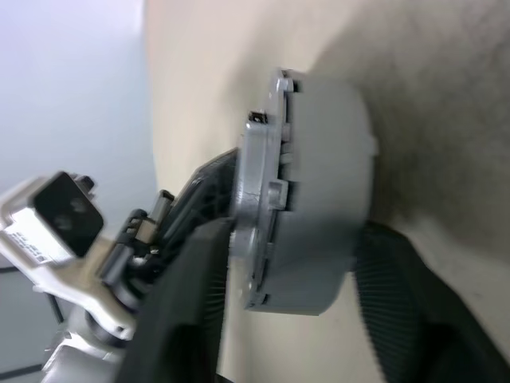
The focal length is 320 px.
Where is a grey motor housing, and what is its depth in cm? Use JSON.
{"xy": [304, 185], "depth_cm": 8.5}
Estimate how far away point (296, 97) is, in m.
0.094
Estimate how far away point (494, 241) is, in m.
0.083
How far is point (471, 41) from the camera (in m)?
0.083
